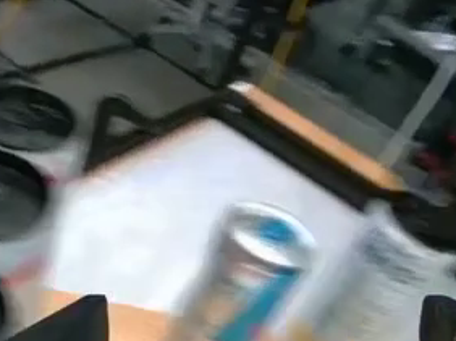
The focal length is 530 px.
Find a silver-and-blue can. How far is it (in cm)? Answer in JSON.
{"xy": [264, 246], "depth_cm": 27.2}
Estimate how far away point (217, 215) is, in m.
0.585
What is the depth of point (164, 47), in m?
3.126
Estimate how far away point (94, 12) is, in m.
3.201
